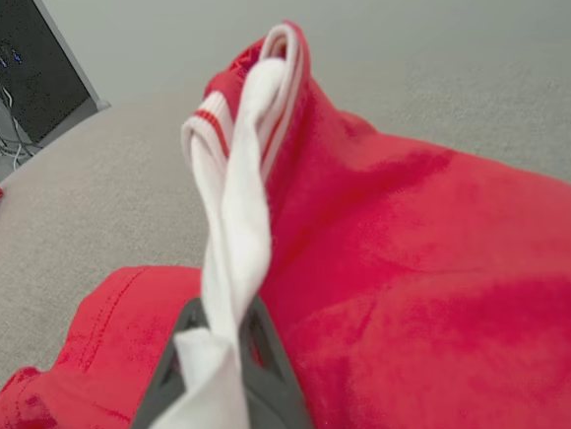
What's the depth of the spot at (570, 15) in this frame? 51.3 cm
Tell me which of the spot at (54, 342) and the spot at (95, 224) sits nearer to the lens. the spot at (54, 342)
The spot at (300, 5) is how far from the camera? 63.8 cm
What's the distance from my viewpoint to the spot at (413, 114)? 30.1 cm
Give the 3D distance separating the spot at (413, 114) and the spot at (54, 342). 23.6 cm
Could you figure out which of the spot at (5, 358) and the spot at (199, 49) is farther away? the spot at (199, 49)
